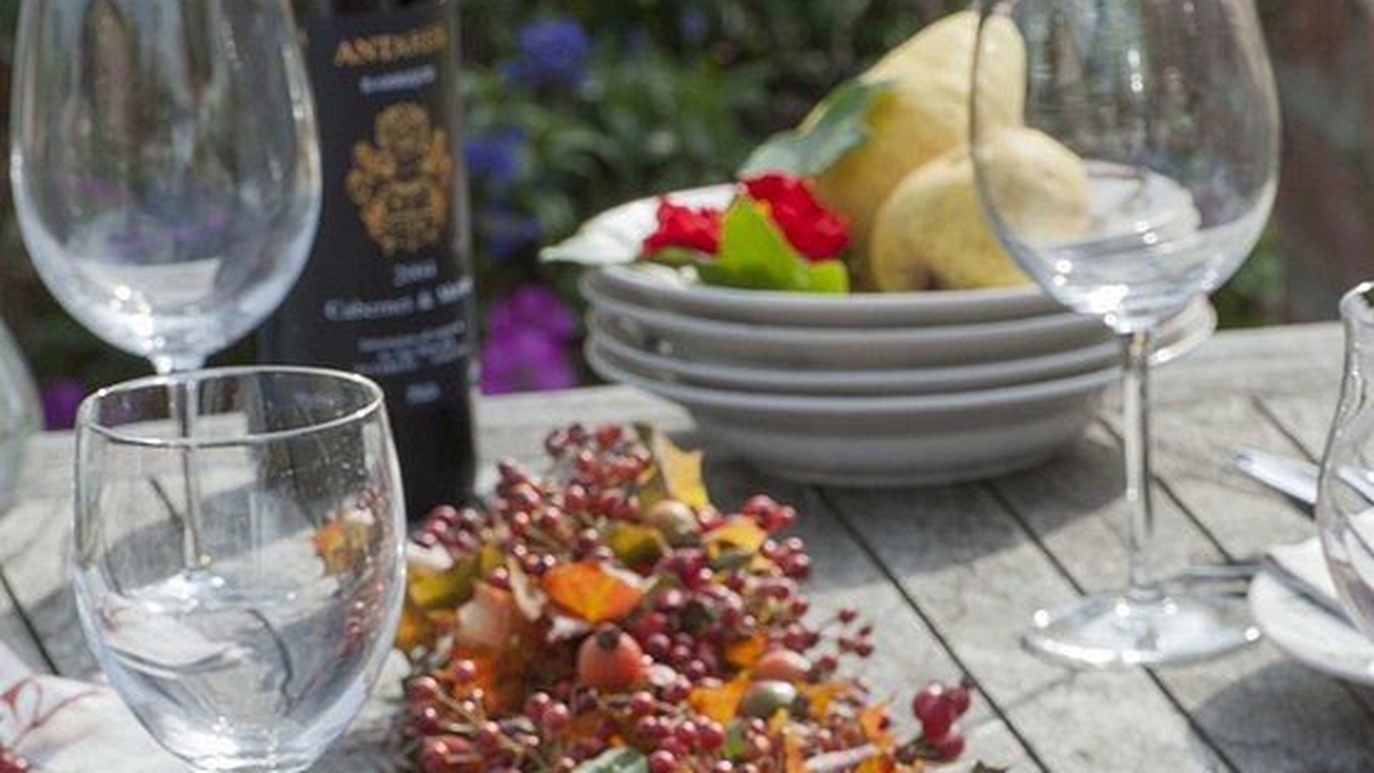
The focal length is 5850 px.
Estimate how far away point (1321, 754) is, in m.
1.828
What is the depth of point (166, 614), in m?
1.477
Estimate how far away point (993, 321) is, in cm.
207.4
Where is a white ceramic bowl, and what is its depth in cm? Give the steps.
Pixel: (776, 304)
Opposite edges: (555, 249), (1096, 331)
Apparent size = sqrt((1096 - 555)**2 + (331 - 249)**2) = 547 px
Physical size ~ 19.5 cm
Distance from the camera = focal length * physical size / apparent size = 5850 * 19.5 / 547 = 208.5 cm
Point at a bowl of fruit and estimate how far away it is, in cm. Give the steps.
Pixel: (858, 291)
Opposite edges: (547, 252), (1205, 306)
Apparent size = sqrt((1205 - 547)**2 + (306 - 252)**2) = 660 px
Physical size ~ 23.6 cm
Distance from the camera = focal length * physical size / apparent size = 5850 * 23.6 / 660 = 209.2 cm
